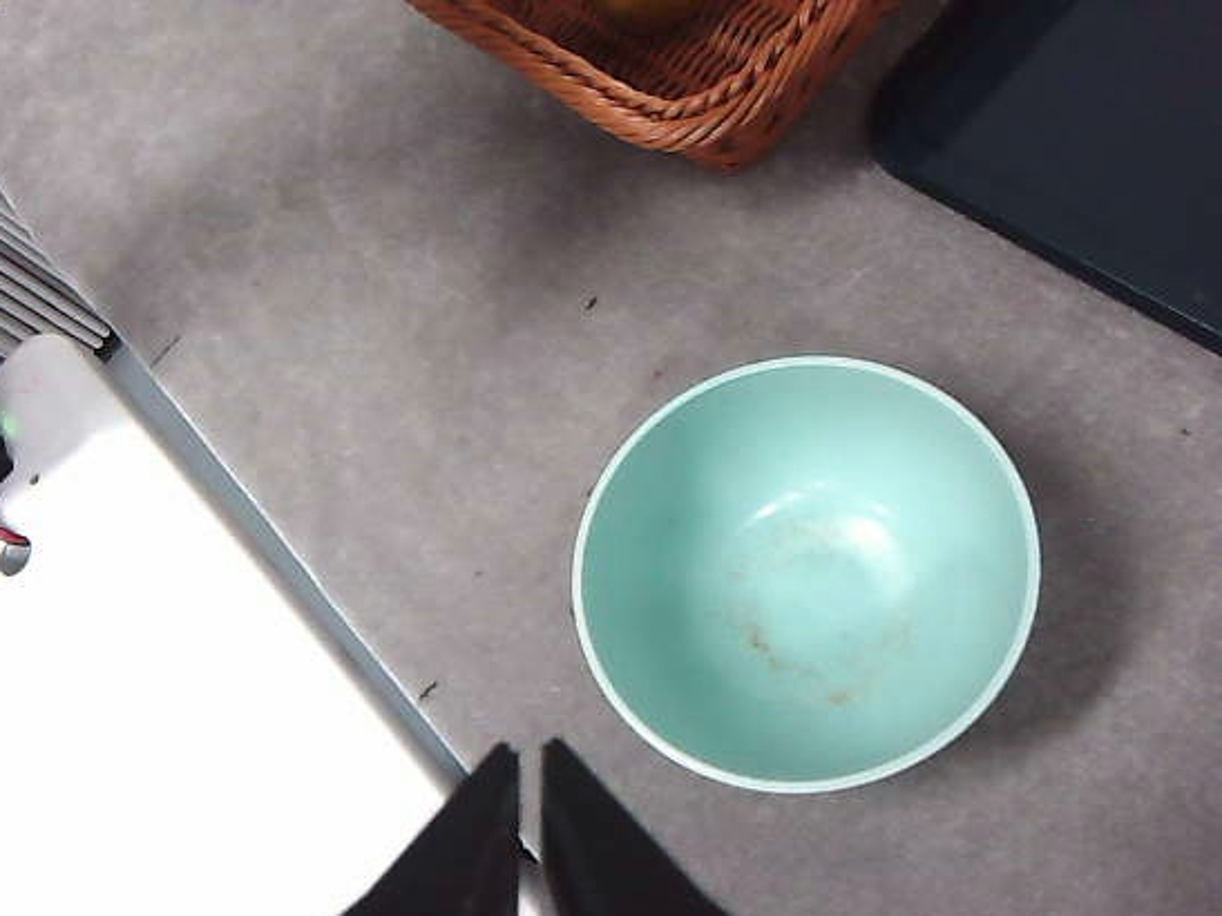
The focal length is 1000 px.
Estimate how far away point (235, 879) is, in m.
0.360
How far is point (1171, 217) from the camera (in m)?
0.306
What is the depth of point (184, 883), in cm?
36.8
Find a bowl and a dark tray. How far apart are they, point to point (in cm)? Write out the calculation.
Bowl: at (809, 573), depth ~ 31.7 cm
Dark tray: at (1077, 146), depth ~ 32.4 cm
Gap in the image plane ~ 16.2 cm
Depth gap = 32.4 - 31.7 = 0.7 cm
Total distance = sqrt(gap in the image plane**2 + depth gap**2) = sqrt(16.2**2 + 0.7**2) = 16.2 cm
